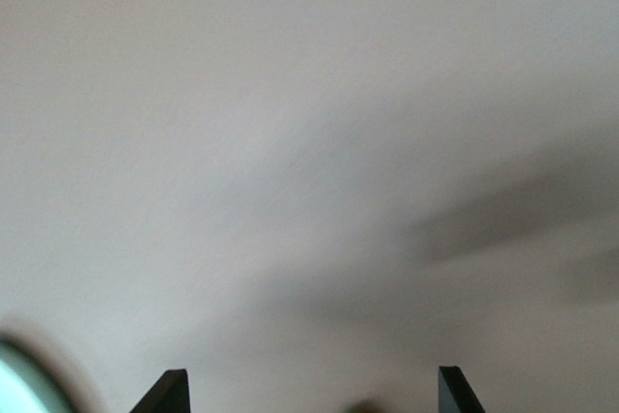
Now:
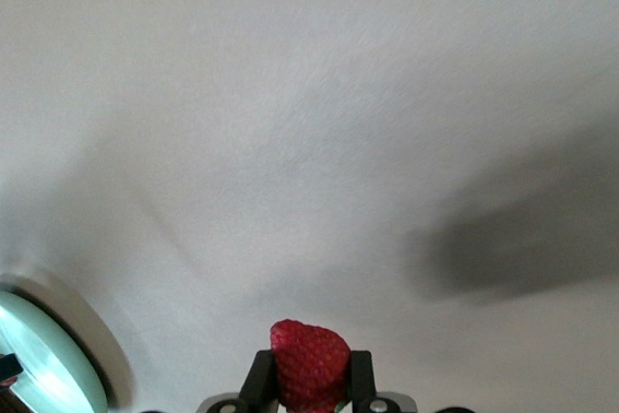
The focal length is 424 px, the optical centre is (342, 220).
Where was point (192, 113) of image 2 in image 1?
[189, 252]
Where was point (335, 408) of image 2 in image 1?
moved
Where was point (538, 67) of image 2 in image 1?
[427, 283]
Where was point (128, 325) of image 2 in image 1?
[110, 388]
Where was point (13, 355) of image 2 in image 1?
out of view
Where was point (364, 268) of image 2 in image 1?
[310, 380]
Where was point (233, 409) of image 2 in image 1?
on the gripper
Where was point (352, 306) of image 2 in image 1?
[300, 405]
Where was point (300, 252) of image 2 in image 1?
[264, 361]
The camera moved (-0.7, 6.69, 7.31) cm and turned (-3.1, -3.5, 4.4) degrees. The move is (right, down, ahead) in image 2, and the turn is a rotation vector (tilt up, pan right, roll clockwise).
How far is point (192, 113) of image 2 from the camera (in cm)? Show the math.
Match in image 1: (189, 252)
Lens distortion: small
Without the rotation = (189, 252) rotated by (3.1, 3.5, -4.4) degrees = (220, 239)
Disparity in y = 239 - 113 = 126 px
Pixels from centre = 239 - 220 = 19 px
Depth = (focal length * move down - pixels from centre * move ahead) / disparity = (424 * 6.69 - 19 * 7.31) / 126 = (2836.56 - 138.89) / 126 = 2697.67 / 126 = 21.4 cm
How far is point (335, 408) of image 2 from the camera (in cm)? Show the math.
Match in image 1: it moved, so can't triangulate
Depth by eye ≈ 14.2 cm
